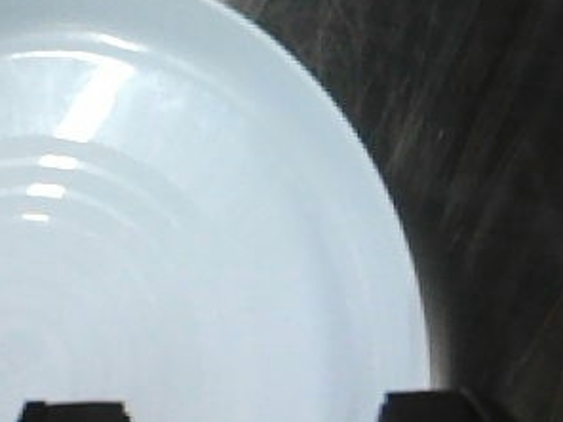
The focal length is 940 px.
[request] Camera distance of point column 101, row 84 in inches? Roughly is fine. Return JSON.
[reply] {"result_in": 9}
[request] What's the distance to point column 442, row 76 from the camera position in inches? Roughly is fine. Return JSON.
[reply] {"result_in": 9}
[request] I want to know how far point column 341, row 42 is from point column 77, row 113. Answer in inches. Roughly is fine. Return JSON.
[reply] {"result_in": 3}
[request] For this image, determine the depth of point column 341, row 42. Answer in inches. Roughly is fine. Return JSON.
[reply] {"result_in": 9}
